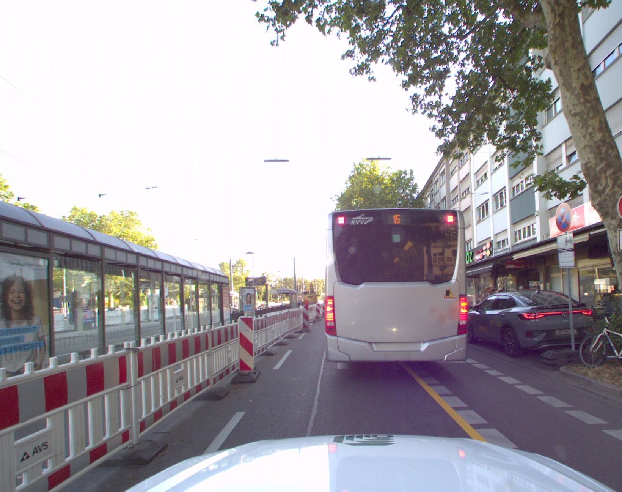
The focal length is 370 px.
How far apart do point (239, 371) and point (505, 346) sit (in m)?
6.44

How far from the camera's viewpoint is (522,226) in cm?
2060

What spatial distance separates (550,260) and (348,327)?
16306 millimetres

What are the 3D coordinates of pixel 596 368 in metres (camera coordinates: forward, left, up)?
(5.75, -5.10, -2.12)

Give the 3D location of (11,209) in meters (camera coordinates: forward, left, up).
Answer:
(6.22, 4.37, 0.47)

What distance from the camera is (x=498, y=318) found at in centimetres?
882

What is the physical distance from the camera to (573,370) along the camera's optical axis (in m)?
5.88

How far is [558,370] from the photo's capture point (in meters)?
6.36

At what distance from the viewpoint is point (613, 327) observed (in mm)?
5681

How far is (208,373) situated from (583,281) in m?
16.7

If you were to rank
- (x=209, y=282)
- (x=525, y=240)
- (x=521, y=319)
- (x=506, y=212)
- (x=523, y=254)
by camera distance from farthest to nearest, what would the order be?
(x=506, y=212) → (x=525, y=240) → (x=523, y=254) → (x=209, y=282) → (x=521, y=319)

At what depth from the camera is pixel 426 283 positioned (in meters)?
6.14

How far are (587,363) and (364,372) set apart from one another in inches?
166

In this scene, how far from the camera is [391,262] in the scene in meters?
6.30

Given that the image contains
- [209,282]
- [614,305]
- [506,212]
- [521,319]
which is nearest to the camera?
[614,305]

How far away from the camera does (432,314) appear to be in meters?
6.05

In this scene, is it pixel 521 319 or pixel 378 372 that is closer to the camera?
pixel 378 372

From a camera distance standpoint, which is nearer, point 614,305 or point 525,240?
point 614,305

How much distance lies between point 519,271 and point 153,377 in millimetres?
22100

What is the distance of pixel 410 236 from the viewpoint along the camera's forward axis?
6.30 m

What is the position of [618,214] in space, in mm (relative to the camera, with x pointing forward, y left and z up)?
(5057, -4609, 489)

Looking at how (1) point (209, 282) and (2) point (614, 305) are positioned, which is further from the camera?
(1) point (209, 282)

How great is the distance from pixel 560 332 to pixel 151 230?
243ft
